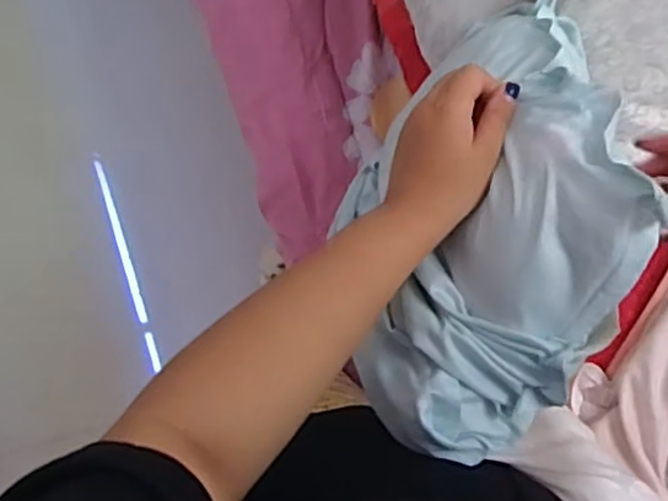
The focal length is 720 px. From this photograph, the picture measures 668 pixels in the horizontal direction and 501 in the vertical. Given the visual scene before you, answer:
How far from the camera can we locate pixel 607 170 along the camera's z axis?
40.4 centimetres

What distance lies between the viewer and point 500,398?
455 mm

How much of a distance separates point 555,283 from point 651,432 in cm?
35.8

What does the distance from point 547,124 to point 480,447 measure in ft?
0.676

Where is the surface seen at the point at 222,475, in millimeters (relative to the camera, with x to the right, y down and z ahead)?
(-60, 121, 383)

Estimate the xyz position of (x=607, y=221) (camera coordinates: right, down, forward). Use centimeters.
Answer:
(14.9, -1.5, 40.1)

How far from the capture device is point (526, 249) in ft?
1.417

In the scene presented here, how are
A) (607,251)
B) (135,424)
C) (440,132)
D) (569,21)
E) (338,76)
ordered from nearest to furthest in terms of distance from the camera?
(135,424) → (607,251) → (440,132) → (569,21) → (338,76)

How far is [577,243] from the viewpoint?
1.361 ft

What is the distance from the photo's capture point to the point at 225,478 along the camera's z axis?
0.385 m

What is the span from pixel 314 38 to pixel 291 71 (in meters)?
0.046

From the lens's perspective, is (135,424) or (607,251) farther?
(607,251)

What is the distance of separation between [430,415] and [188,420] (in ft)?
0.514

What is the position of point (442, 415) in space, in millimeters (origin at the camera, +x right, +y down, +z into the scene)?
(67, 103, 450)

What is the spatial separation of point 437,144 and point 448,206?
0.041m

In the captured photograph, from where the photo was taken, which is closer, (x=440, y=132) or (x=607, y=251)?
(x=607, y=251)

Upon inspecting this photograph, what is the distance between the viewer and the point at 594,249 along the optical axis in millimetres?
411

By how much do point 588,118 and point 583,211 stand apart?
0.068 m

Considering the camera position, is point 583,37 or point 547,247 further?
point 583,37

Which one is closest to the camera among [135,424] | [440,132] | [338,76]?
[135,424]

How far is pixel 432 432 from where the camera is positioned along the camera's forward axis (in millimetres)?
448

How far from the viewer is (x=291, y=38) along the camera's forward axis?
2.636 feet

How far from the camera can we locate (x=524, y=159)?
0.444 metres
